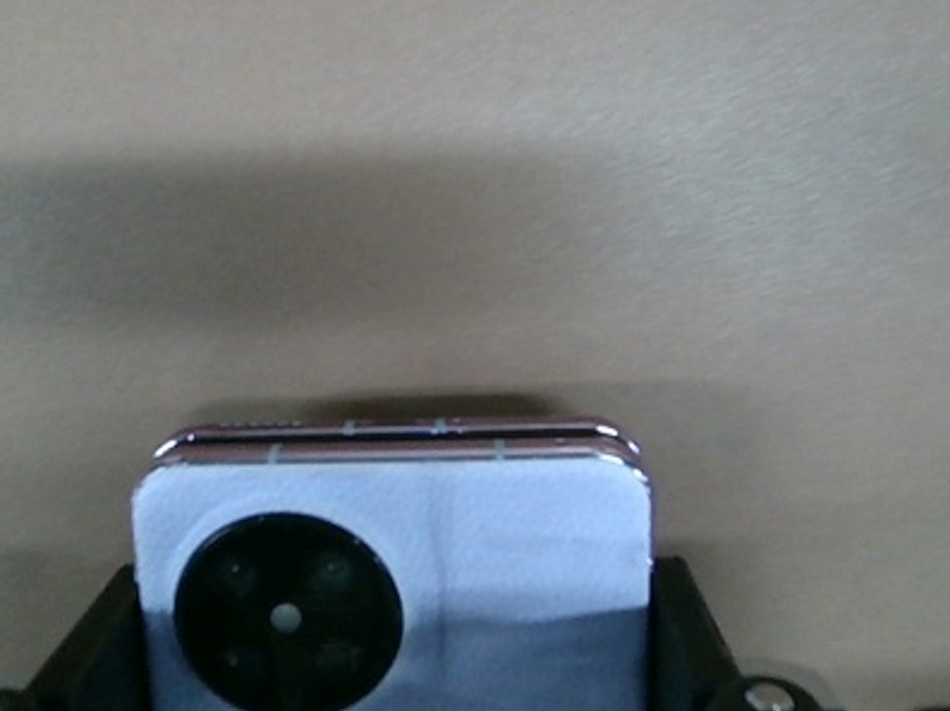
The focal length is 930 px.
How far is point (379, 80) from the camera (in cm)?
16.2
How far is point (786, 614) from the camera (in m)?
0.165
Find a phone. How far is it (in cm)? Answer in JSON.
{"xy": [393, 606], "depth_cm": 13.1}
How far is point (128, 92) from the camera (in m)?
0.162
